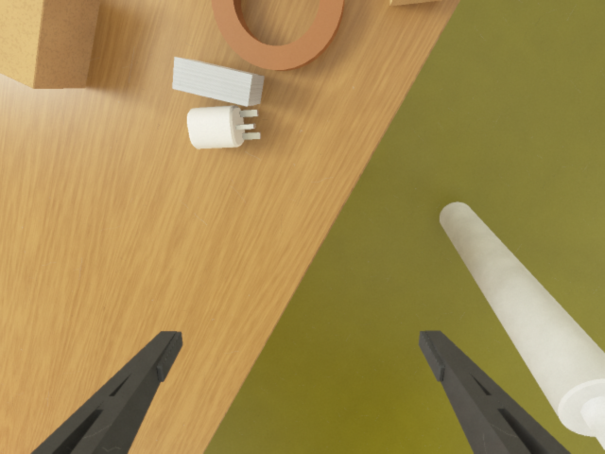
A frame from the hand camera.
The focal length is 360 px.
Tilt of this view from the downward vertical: 23°
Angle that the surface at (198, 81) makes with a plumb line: 90°
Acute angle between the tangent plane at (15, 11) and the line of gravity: 90°
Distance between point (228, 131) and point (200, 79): 5.0 cm
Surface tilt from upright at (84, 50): 0°
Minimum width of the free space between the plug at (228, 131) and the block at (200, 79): 0.5 cm
